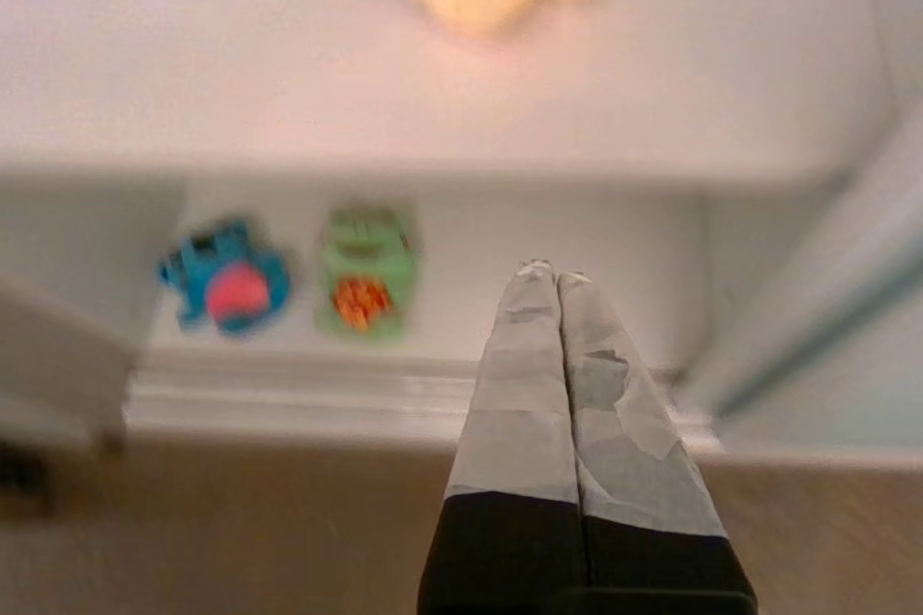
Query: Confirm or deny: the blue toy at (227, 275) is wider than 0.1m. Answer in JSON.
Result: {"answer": true}
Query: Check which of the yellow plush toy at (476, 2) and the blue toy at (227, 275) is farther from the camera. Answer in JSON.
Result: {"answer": "blue toy"}
